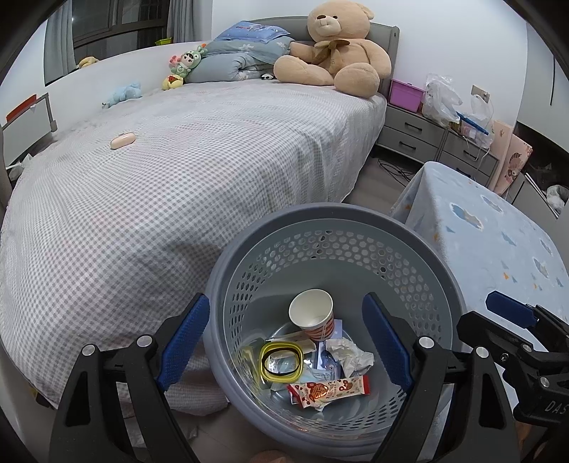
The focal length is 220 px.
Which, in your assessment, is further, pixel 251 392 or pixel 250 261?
pixel 250 261

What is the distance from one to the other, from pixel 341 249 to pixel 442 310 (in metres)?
0.16

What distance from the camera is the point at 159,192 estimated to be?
0.624 feet

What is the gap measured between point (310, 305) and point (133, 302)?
0.26 m

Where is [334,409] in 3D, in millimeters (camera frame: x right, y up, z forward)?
(76, -261, 264)

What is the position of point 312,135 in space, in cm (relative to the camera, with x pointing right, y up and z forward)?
(5.0, 20.3, 37.7)

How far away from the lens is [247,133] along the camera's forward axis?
297mm

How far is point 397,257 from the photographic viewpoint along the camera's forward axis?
264mm

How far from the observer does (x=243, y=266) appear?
0.739 ft

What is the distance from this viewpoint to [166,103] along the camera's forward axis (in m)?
0.55

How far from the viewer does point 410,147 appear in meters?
1.27

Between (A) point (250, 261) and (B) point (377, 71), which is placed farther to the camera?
(B) point (377, 71)

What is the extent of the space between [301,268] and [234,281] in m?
0.13

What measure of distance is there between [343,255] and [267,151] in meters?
0.18

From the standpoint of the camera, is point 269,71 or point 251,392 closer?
point 251,392

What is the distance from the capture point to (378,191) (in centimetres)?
114.5

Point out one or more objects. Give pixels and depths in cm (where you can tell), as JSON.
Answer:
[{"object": "paper cup", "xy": [313, 315], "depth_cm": 32.9}, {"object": "crumpled white paper", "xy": [350, 354], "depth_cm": 32.2}, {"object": "black ring", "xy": [281, 362]}, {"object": "grey perforated basket", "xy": [330, 221], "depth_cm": 27.4}, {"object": "checked grey cover", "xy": [170, 171], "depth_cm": 21.2}, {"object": "teddy bear", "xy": [334, 46]}]

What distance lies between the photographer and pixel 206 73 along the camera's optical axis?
1038 mm
